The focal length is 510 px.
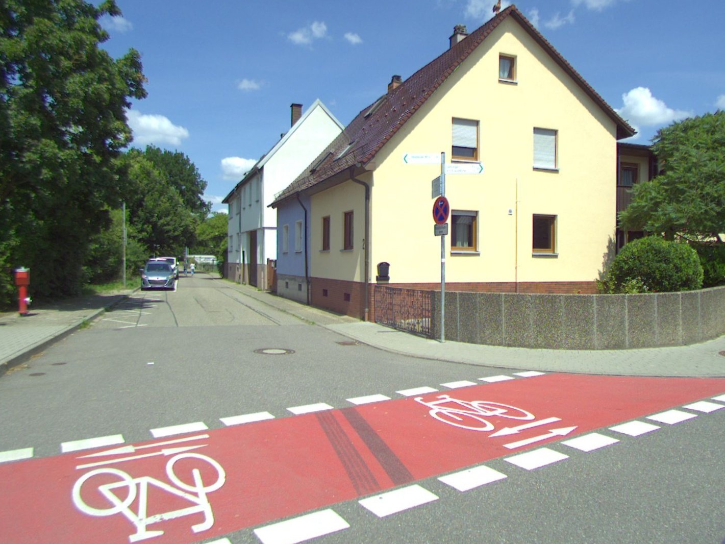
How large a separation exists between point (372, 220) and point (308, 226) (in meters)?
6.35

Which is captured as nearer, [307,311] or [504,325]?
[504,325]

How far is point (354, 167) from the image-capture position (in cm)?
1418

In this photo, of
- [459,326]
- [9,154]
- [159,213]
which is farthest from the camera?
[159,213]

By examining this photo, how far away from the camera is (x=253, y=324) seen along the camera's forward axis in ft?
44.0

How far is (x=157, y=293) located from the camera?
2529cm

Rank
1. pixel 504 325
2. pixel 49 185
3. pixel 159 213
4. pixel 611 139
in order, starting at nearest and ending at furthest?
pixel 504 325 < pixel 49 185 < pixel 611 139 < pixel 159 213

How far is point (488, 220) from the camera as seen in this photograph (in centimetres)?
1563

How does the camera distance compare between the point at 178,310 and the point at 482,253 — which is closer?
the point at 482,253

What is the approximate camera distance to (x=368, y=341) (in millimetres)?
10780

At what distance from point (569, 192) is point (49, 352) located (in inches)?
594

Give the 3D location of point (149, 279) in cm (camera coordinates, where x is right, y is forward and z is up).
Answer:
(-1165, 2753, -41)

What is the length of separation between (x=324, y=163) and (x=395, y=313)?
9.54m

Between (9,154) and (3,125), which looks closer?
(3,125)

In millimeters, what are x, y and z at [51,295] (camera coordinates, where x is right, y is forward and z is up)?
(-11561, 18725, -832)

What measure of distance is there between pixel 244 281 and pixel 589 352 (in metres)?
28.7

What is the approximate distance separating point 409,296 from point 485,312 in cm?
264

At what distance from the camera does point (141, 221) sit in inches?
1901

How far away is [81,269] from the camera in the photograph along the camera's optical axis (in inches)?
840

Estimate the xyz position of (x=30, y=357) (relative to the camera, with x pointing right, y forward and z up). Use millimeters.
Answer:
(-5320, 8090, -1313)

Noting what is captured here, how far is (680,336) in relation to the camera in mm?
9057

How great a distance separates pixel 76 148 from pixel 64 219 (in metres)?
3.04

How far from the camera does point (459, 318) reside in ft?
34.3
